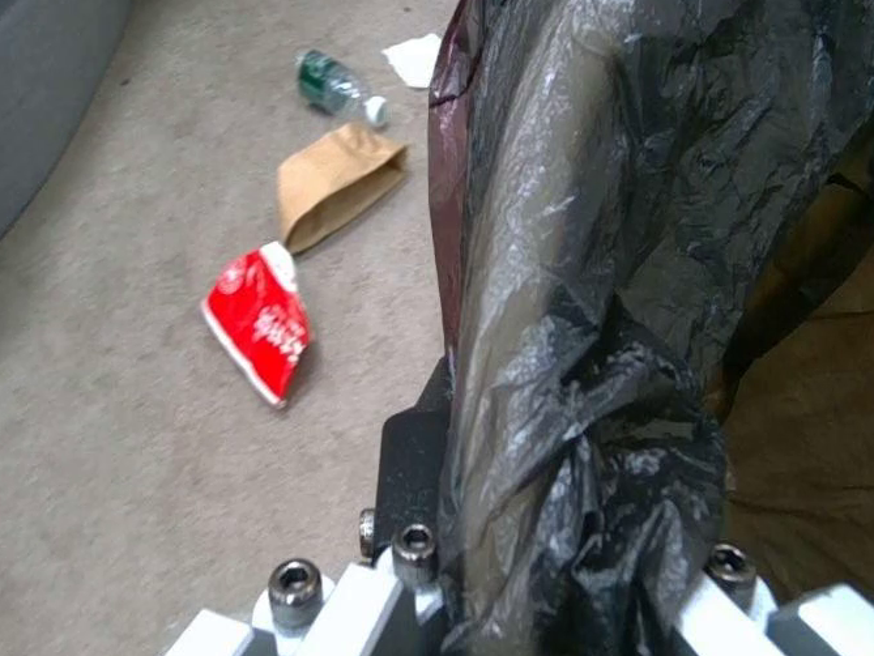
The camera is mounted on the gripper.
Of the small bottle and the red wrapper, the more distant from the viewpoint is the small bottle.
From the small bottle to the red wrapper it is 38.1 cm.
At full length, the brown paper bag measures close to 17.5 cm.
Seen from the camera, the brown paper bag lies at a depth of 76.5 cm.
